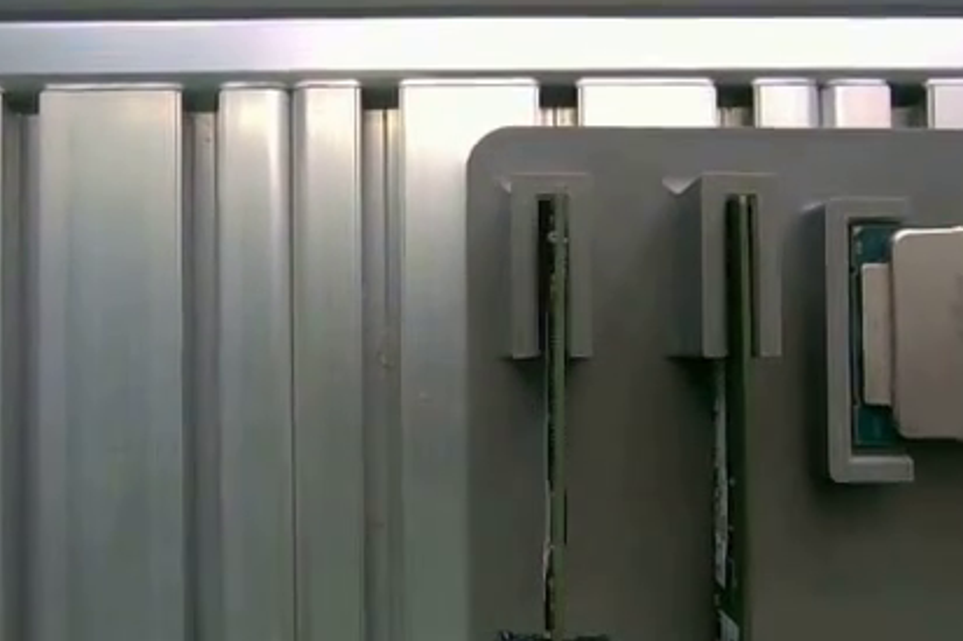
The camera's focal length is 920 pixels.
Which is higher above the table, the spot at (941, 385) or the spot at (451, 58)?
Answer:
The spot at (941, 385).
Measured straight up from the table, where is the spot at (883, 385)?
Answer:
About 2.1 centimeters.
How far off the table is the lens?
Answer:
About 20.4 centimeters.
